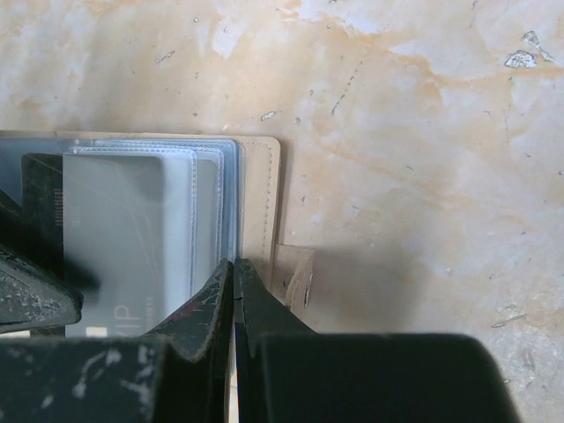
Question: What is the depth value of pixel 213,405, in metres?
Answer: Close to 0.059 metres.

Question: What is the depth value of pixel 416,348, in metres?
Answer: Close to 0.035 metres.

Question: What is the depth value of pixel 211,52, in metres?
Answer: Close to 0.165 metres.

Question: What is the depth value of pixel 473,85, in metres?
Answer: Close to 0.131 metres.

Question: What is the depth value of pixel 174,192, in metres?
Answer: Close to 0.143 metres.

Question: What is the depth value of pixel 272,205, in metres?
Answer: Close to 0.149 metres.

